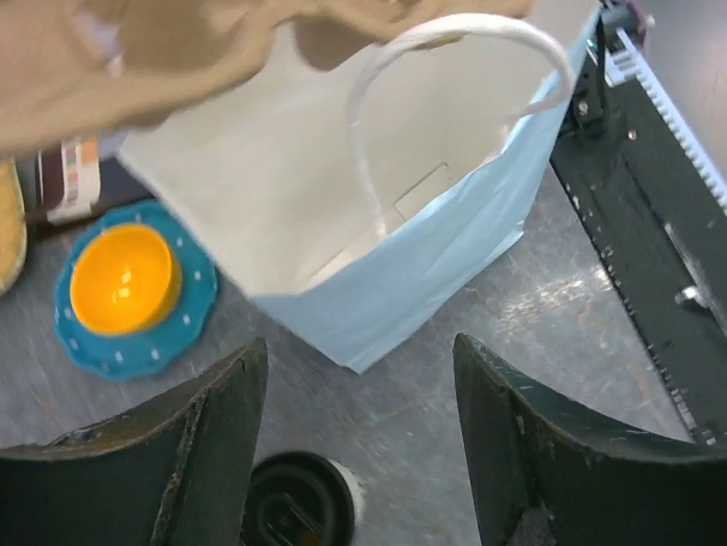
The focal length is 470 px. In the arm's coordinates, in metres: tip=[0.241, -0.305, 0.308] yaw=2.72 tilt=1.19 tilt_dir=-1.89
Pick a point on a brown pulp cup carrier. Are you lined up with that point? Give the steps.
Brown pulp cup carrier: at (61, 63)
Where the gripper would land if it went straight down: (448, 405)
Error right in the image ~ -0.060 m
Error up in the image ~ 0.064 m
Image right, in the arm's axes = (cos(yaw), sin(yaw)) = (cos(2.72), sin(2.72)) = (-0.912, 0.409)
Image up, in the arm's axes = (-sin(yaw), cos(yaw)) = (-0.409, -0.912)
Move = error right * image right + error up * image up = -0.060 * (-0.912, 0.409) + 0.064 * (-0.409, -0.912) = (0.029, -0.083) m
New position = tip + move = (0.241, -0.305) + (0.029, -0.083) = (0.270, -0.388) m
Distance to move = sqrt(0.029**2 + (-0.083)**2) = 0.088 m
Lined up (within 0.02 m)? 0.088 >= 0.02, so no
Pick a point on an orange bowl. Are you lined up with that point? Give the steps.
Orange bowl: at (125, 279)
Where the gripper would land if it went straight down: (448, 405)
Error right in the image ~ -0.320 m
Error up in the image ~ 0.130 m
Image right, in the arm's axes = (cos(yaw), sin(yaw)) = (cos(2.72), sin(2.72)) = (-0.912, 0.409)
Image up, in the arm's axes = (-sin(yaw), cos(yaw)) = (-0.409, -0.912)
Move = error right * image right + error up * image up = -0.320 * (-0.912, 0.409) + 0.130 * (-0.409, -0.912) = (0.239, -0.249) m
New position = tip + move = (0.241, -0.305) + (0.239, -0.249) = (0.480, -0.554) m
Distance to move = sqrt(0.239**2 + (-0.249)**2) = 0.345 m
Lined up (within 0.02 m)? 0.345 >= 0.02, so no
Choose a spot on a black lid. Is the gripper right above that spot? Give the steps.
Black lid: at (299, 509)
Where the gripper would land if it went straight down: (448, 405)
Error right in the image ~ -0.090 m
Error up in the image ~ -0.072 m
Image right, in the arm's axes = (cos(yaw), sin(yaw)) = (cos(2.72), sin(2.72)) = (-0.912, 0.409)
Image up, in the arm's axes = (-sin(yaw), cos(yaw)) = (-0.409, -0.912)
Move = error right * image right + error up * image up = -0.090 * (-0.912, 0.409) + (-0.072) * (-0.409, -0.912) = (0.112, 0.029) m
New position = tip + move = (0.241, -0.305) + (0.112, 0.029) = (0.353, -0.276) m
Distance to move = sqrt(0.112**2 + 0.029**2) = 0.116 m
Lined up (within 0.02 m)? 0.116 >= 0.02, so no
